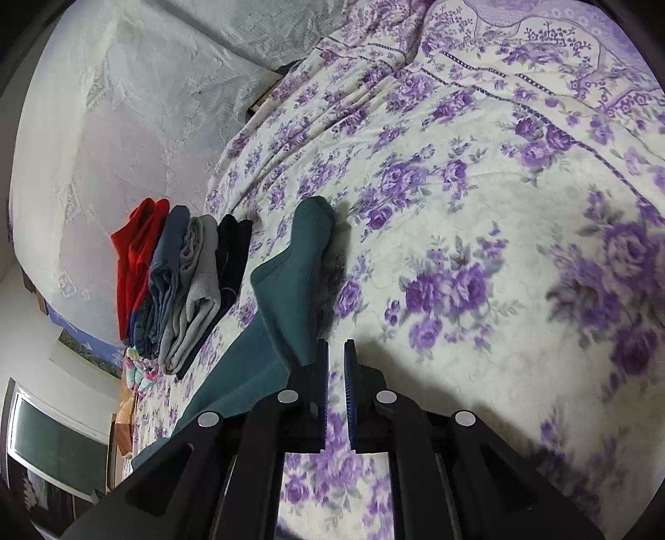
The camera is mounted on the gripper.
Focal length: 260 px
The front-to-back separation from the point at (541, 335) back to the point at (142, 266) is 199 millimetres.
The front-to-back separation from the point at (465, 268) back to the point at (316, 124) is 241 millimetres.
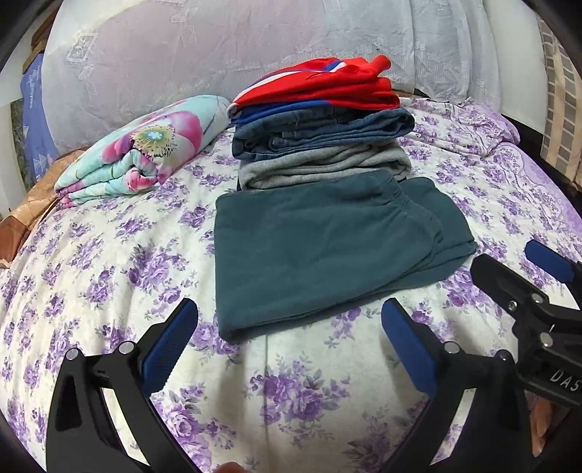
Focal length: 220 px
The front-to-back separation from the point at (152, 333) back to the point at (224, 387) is 46 millimetres.
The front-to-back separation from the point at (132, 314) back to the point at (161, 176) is 175 millimetres.
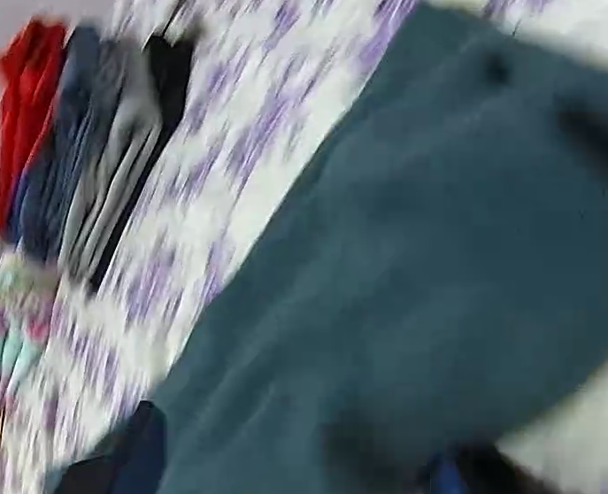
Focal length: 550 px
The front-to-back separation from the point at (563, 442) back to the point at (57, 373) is 534 millimetres.
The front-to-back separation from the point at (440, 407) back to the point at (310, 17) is 179 millimetres.
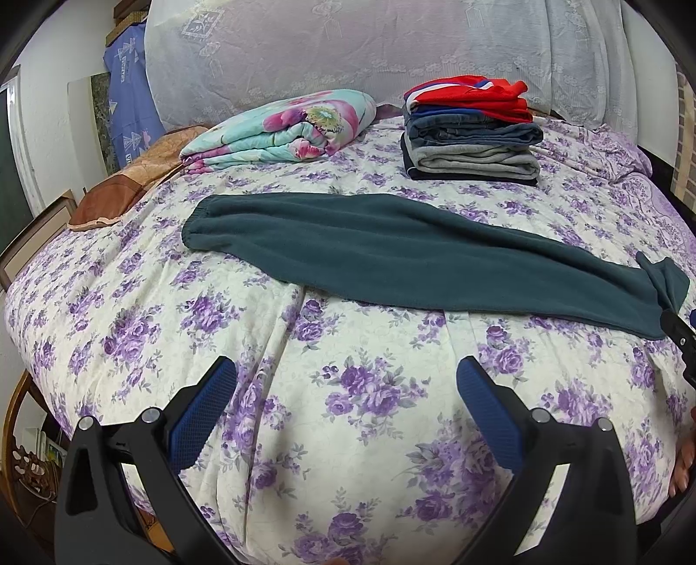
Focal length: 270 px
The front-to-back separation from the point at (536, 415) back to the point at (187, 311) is 140 millimetres.
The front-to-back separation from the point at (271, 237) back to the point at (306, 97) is 371 millimetres.
